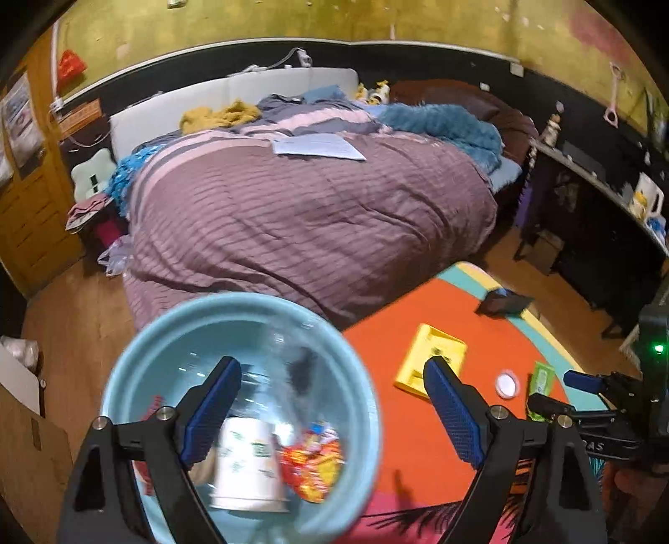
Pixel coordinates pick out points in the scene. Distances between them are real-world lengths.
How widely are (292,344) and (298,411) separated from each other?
6.7 cm

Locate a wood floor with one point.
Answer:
[79, 318]

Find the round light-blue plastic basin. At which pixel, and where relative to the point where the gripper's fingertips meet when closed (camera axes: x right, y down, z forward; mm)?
(359, 376), offset (25, 37, 71)

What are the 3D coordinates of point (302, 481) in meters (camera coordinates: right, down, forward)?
(-0.023, 0.161, 0.172)

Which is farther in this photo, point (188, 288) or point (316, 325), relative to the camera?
point (188, 288)

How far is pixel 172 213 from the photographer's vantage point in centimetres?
43.2

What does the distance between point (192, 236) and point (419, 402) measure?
0.458 m

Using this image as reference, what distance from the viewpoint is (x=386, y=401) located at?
0.276 meters

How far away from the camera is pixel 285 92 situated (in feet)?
5.167

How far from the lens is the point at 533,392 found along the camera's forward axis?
249mm

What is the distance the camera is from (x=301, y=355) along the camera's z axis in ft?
0.787

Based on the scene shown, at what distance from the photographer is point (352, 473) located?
159 millimetres

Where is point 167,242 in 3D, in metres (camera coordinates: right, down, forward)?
(-0.319, -0.093, 0.426)

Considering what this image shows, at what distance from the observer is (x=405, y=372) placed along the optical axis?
285mm

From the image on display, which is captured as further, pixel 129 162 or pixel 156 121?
pixel 156 121

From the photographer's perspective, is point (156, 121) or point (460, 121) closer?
point (460, 121)

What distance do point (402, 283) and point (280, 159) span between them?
43.4cm

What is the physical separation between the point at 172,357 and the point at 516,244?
6.027 ft

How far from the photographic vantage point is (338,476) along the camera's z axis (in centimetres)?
17.0
